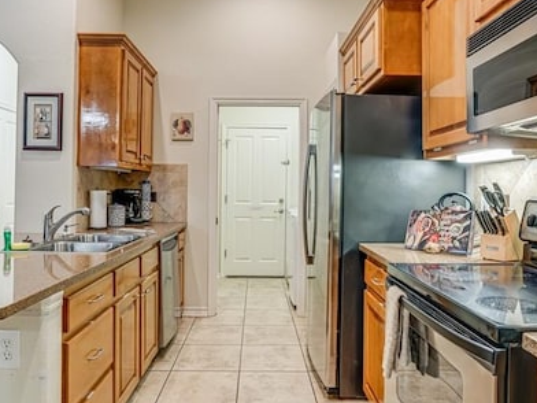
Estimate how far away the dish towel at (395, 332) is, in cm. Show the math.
Endpoints: (396, 285), (388, 378)
Real size ≈ 34.0 cm
Size in the image = √((396 − 388)² + (378 − 285)²) = 93 px
Focal length ≈ 470 px
Depth = focal length × real size / size in the image = 470 × 34.0 / 93 = 171.8 cm
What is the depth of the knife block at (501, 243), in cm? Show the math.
Endpoints: (509, 210), (509, 261)
Real size ≈ 21.9 cm
Size in the image = 261 − 210 = 51 px
Depth = focal length × real size / size in the image = 470 × 21.9 / 51 = 201.8 cm
